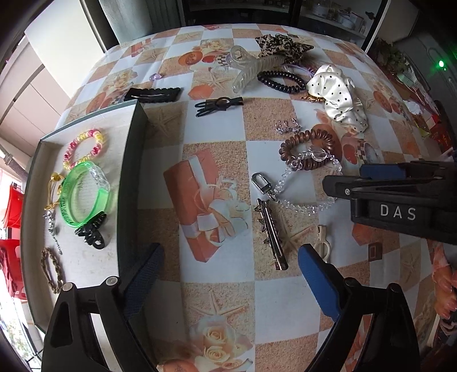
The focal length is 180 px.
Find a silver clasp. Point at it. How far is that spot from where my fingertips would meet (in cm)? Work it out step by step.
Where the fingertips would meet: pixel (230, 241), depth ≈ 13.1 cm
Silver clasp: pixel (260, 182), depth ≈ 15.9 cm
Ahead = object depth − fingertip depth = 15.9 − 13.1 = 2.8 cm
Right of the fingertips ≈ 2.8 cm
Down from the fingertips ≈ -4.6 cm
Total distance = √(ahead² + right² + down²) = √(2.8² + 2.8² + (-4.6)²) = 6.1 cm
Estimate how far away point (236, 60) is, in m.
0.183
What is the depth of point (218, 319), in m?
0.126
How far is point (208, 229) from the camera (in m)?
0.148
